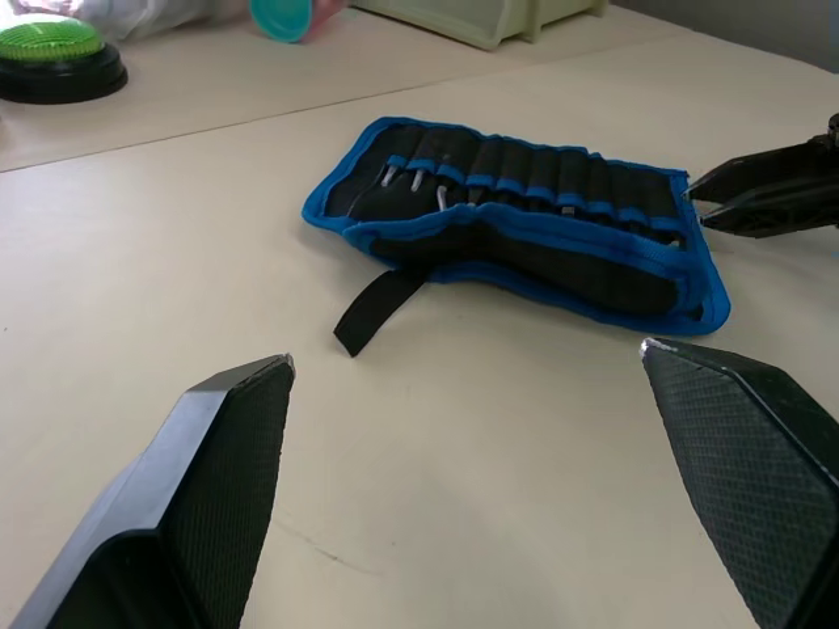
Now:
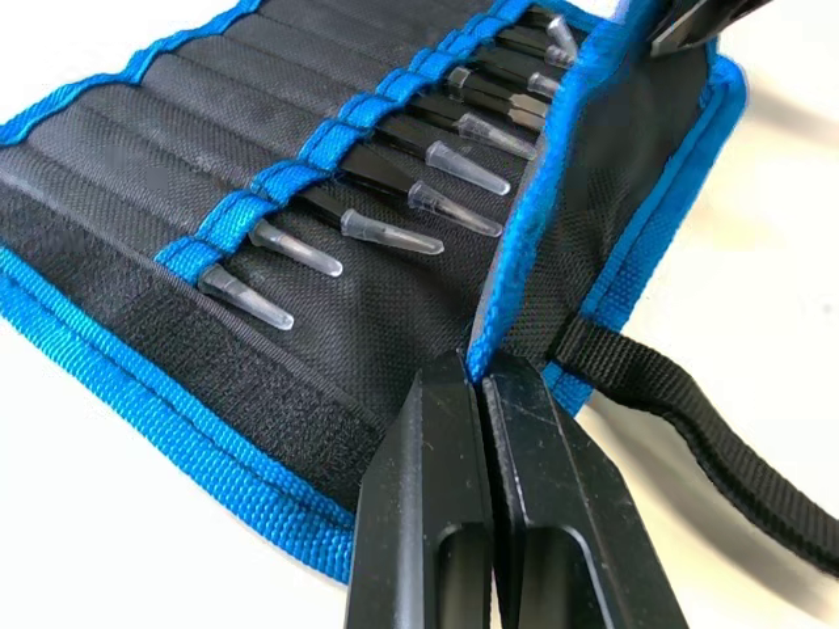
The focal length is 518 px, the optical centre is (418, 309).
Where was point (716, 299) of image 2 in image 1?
hidden
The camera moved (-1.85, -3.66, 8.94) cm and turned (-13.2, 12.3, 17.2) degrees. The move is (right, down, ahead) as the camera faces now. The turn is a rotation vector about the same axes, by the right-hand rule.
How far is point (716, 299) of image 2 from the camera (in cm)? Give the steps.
Match in image 1: hidden, so can't triangulate
Depth by eye ≈ 14.1 cm
